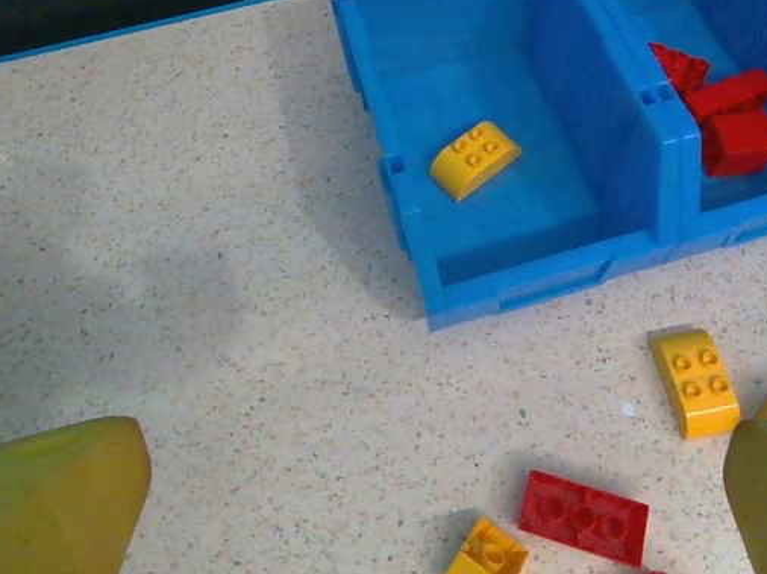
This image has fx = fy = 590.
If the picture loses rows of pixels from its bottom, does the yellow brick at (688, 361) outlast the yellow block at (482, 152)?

No

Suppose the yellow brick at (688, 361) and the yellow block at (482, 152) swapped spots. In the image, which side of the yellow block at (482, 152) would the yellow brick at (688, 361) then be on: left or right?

Left

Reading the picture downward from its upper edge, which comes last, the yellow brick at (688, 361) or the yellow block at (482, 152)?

The yellow brick

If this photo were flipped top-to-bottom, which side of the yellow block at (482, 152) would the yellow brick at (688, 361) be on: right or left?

Right

